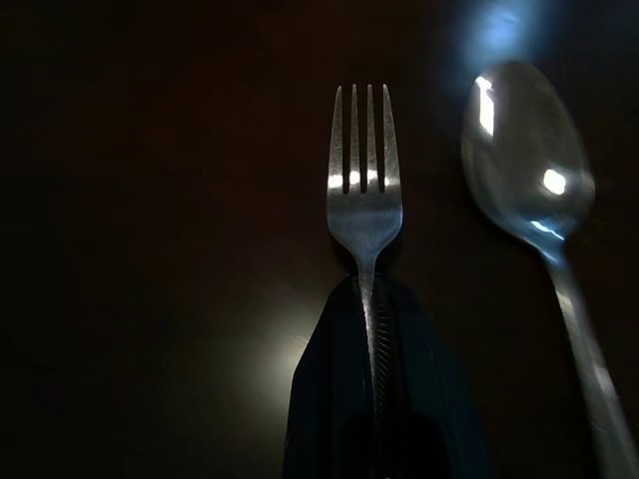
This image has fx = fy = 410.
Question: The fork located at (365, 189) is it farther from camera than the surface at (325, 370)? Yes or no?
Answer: Yes.

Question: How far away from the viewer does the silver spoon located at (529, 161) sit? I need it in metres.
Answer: 0.117 m.

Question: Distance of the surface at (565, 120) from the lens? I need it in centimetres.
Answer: 12.3 cm.

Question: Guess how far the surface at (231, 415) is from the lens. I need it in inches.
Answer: 3.9 in.

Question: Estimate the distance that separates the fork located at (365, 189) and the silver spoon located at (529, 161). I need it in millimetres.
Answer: 48 mm.

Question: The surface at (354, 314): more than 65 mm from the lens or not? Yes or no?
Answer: Yes.

